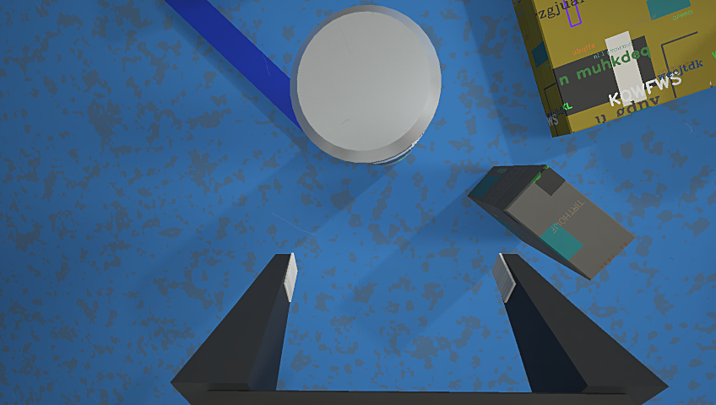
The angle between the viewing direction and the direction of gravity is 10°.
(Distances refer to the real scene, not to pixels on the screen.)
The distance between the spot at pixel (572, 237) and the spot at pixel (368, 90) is 12.1 cm.
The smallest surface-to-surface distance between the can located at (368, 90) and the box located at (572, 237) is 5.4 cm.
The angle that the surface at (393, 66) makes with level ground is 0°.
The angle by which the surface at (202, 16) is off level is 0°.
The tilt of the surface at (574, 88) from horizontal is 0°.
